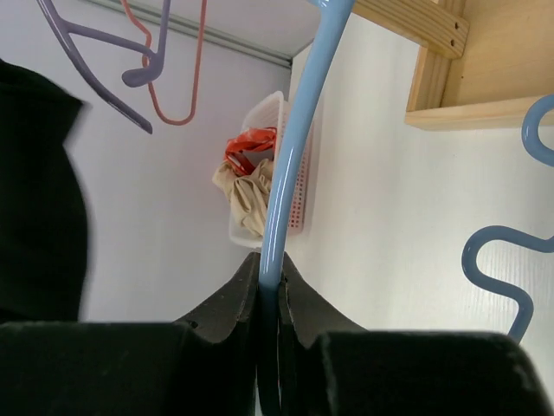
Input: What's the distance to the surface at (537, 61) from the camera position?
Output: 35.9 cm.
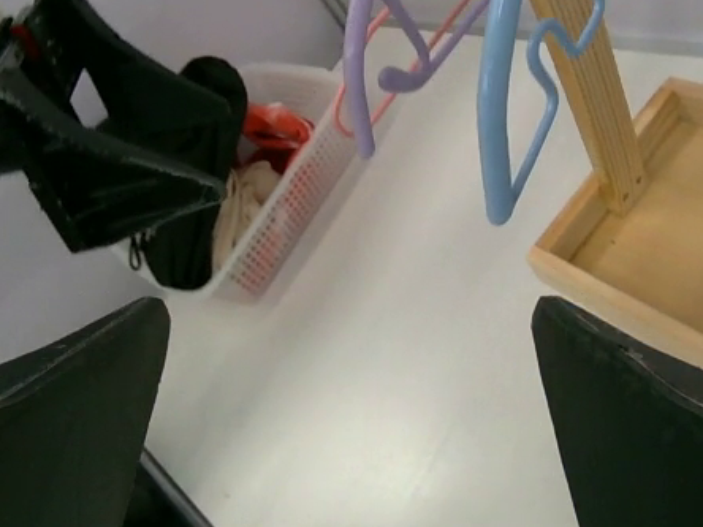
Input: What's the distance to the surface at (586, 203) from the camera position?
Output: 58.2 cm.
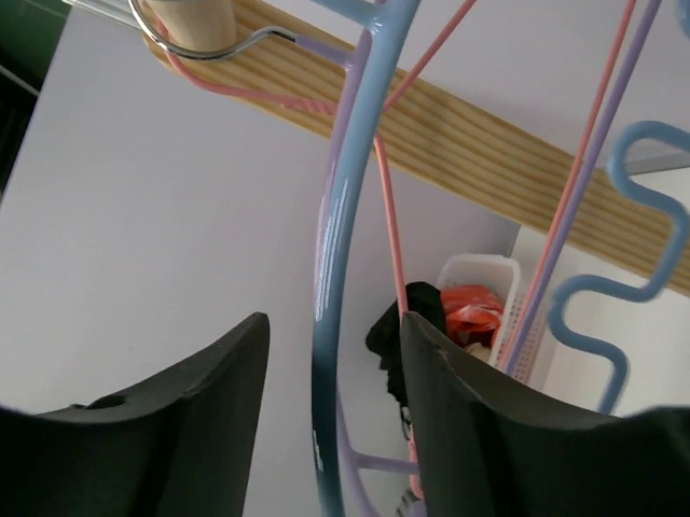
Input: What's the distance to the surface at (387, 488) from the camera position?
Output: 93.5 cm.
